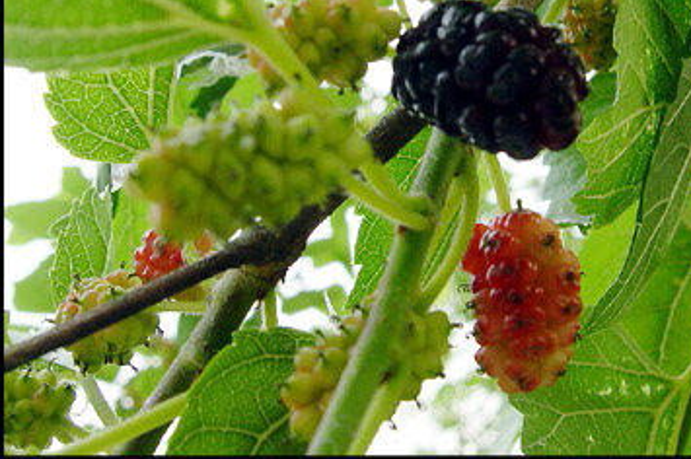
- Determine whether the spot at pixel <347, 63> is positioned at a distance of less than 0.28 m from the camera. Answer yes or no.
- yes
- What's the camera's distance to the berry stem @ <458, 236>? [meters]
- 0.164 m
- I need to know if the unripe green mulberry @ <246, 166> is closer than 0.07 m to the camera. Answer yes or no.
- no
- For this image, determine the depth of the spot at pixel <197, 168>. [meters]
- 0.138 m
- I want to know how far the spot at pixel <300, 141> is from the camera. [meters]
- 0.141 m
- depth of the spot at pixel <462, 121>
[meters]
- 0.156 m
